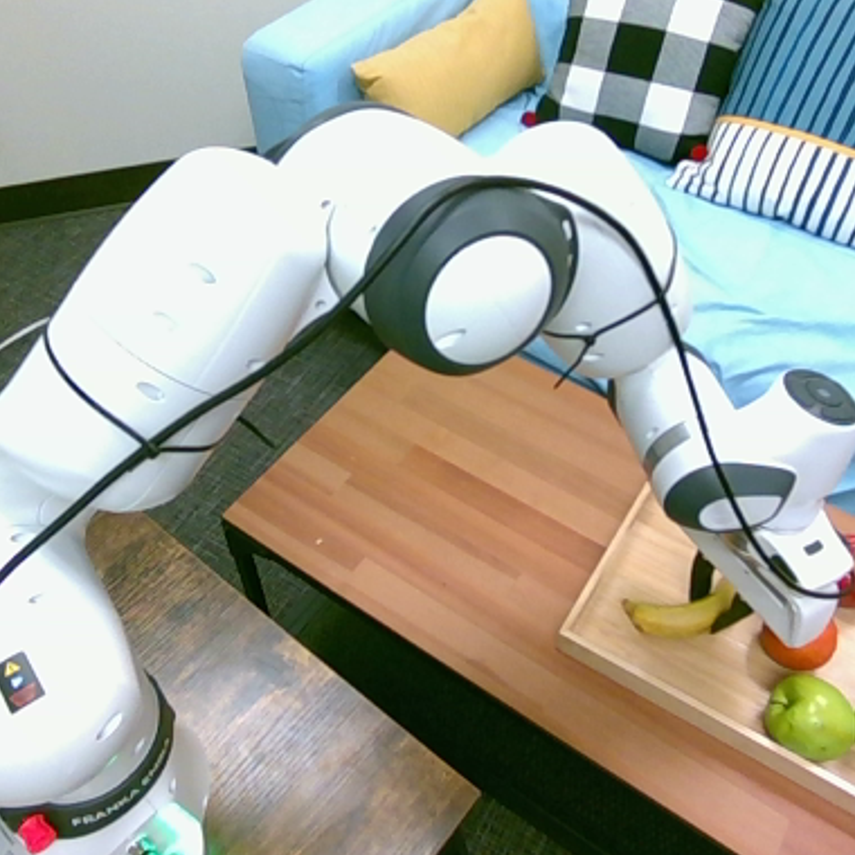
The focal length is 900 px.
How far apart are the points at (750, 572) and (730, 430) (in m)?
0.209
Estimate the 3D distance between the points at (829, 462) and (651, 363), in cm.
26.8
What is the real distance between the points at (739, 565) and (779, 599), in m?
0.053
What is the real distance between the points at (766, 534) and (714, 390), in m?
0.142
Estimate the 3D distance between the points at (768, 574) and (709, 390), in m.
0.206
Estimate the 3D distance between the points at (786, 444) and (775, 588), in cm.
19.2
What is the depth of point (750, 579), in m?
0.891
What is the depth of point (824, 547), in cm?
82.1
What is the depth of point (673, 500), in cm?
76.0
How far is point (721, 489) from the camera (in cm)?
73.5
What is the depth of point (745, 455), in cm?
74.0
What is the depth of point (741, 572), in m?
0.901
